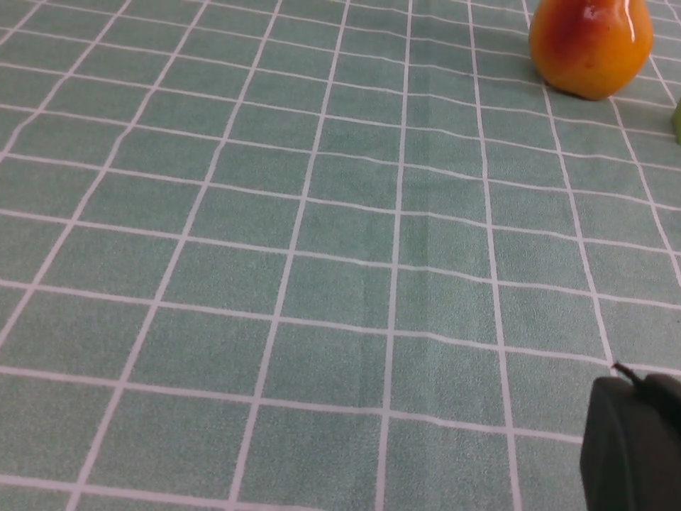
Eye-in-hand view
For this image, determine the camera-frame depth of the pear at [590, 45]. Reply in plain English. The range from the camera to the pear at [590, 45] is 0.392 meters.
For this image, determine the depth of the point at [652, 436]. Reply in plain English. The range from the camera to the point at [652, 436] is 0.087 meters.
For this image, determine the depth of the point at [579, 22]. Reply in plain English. The range from the camera to the point at [579, 22] is 0.388 meters.
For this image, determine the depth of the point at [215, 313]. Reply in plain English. The range from the camera to the point at [215, 313] is 0.267 meters.
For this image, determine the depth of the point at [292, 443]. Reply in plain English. The range from the camera to the point at [292, 443] is 0.232 meters.
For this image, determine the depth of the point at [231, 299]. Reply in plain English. The range from the camera to the point at [231, 299] is 0.273 meters.
